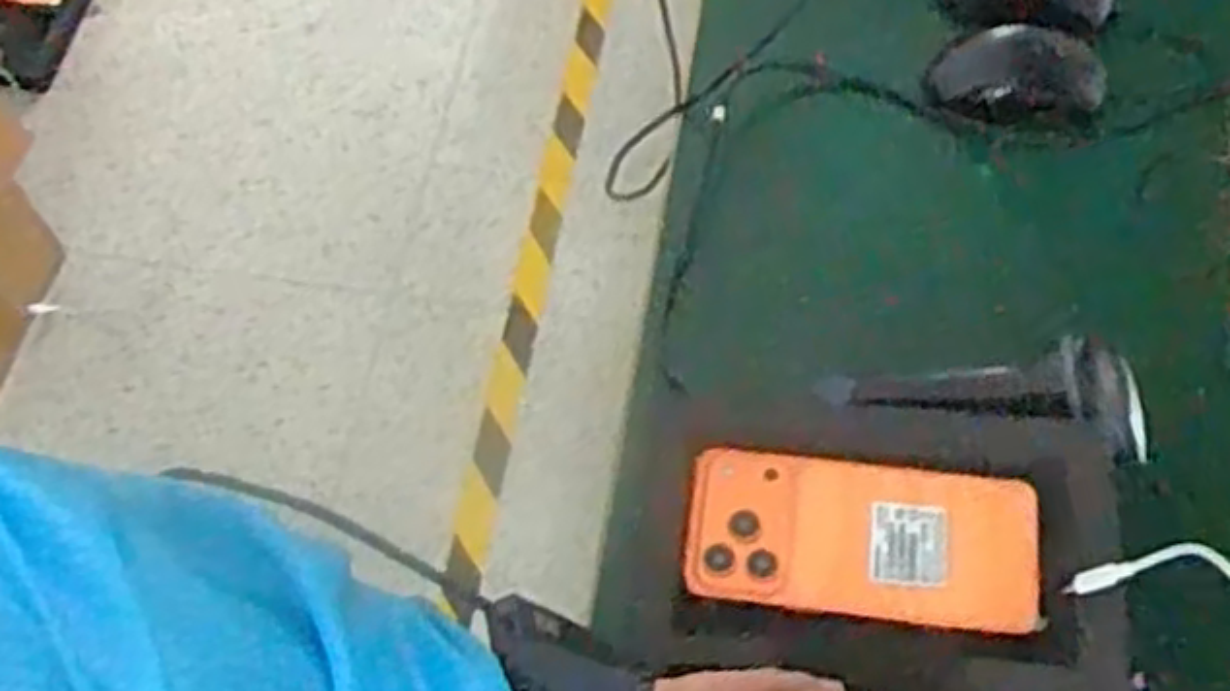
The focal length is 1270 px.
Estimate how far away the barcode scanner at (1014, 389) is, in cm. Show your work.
Opposite edges: (813, 387), (1147, 458)
Actual size ≈ 17.7 cm
Apparent size = √((1147 − 813)² + (458 − 387)²) = 341 px
Distance = focal length × actual size / apparent size = 1270 × 17.7 / 341 = 65.9 cm
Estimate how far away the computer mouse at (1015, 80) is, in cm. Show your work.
Opposite edges: (923, 77), (1108, 77)
Actual size ≈ 11.7 cm
Apparent size = 1108 − 923 = 185 px
Distance = focal length × actual size / apparent size = 1270 × 11.7 / 185 = 80.3 cm
